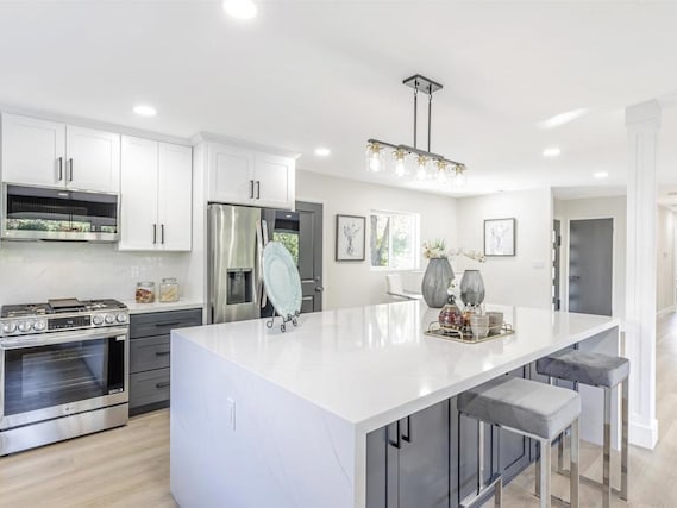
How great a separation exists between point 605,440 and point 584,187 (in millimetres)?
5204

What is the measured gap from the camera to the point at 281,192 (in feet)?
13.0

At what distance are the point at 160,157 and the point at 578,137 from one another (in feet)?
12.1

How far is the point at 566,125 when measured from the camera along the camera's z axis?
3.25 meters

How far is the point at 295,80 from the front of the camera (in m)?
2.38

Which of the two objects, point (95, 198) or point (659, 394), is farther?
point (659, 394)

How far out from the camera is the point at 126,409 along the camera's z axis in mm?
2955

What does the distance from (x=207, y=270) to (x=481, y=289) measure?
7.32 ft

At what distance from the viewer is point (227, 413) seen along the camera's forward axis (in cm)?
147

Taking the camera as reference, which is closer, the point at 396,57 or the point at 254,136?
the point at 396,57

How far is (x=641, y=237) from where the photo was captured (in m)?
2.70

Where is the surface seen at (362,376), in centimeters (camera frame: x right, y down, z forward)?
(8, 40, 131)

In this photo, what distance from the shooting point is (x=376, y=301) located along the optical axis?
18.7ft

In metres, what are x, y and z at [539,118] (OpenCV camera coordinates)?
(1.51, -1.02, 3.07)

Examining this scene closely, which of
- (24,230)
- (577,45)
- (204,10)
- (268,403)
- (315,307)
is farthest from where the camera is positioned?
(315,307)

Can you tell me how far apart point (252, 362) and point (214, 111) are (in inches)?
83.3

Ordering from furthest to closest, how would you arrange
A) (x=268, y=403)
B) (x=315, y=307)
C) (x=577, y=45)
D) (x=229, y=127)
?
(x=315, y=307)
(x=229, y=127)
(x=577, y=45)
(x=268, y=403)

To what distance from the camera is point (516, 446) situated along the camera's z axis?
2347 mm

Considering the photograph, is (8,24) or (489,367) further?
(8,24)

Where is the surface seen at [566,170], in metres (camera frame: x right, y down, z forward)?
(2.81, -1.03, 5.03)

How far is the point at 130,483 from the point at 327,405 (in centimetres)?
184

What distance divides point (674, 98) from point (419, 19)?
2.02 metres

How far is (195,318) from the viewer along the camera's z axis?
11.1ft
